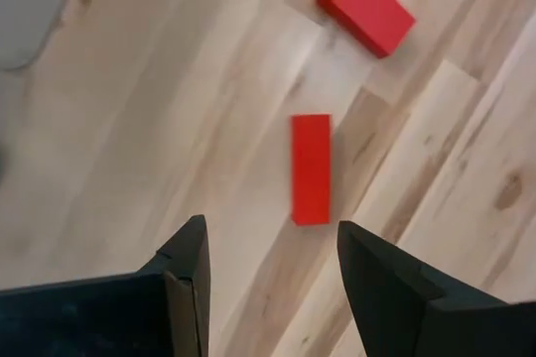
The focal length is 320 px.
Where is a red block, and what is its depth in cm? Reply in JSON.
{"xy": [311, 125], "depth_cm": 21.9}
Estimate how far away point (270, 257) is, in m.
0.23
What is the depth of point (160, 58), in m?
0.20
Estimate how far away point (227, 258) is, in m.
0.23
